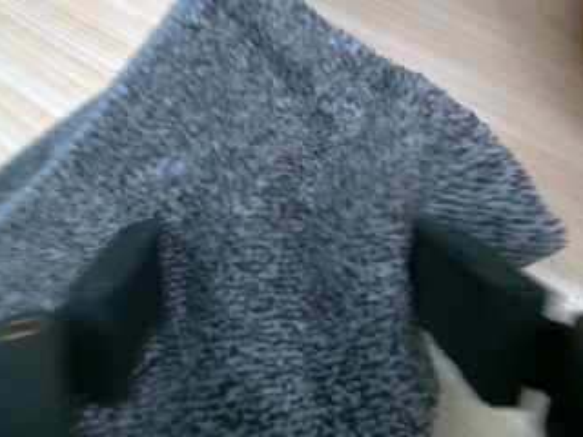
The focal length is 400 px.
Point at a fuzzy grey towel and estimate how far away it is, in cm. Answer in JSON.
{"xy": [276, 237], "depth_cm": 10.2}
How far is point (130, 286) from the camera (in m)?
0.071
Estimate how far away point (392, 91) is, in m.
0.106
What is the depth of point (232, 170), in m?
0.112
